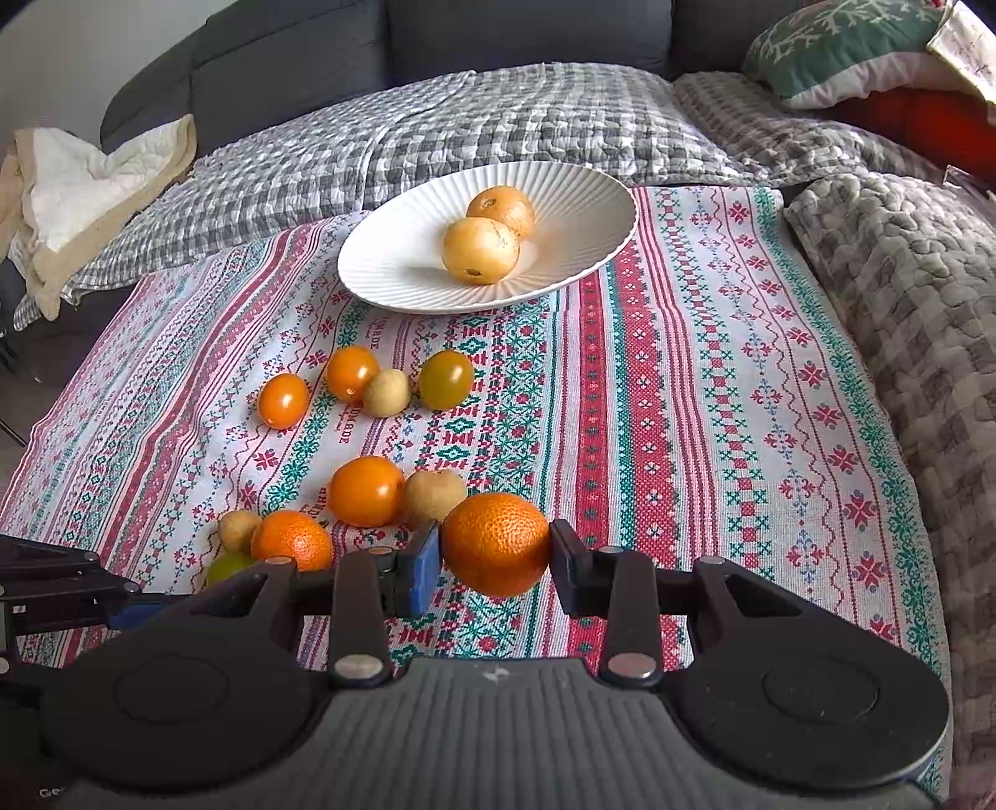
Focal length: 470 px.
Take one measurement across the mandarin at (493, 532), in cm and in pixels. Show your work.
True span ≈ 3.0 cm
Endpoints: (492, 493), (497, 598)
Span in pixels = sqrt((497 - 492)^2 + (598 - 493)^2) = 105 px
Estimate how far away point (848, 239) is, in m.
0.239
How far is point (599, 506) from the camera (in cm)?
19.1
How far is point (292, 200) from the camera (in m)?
0.431
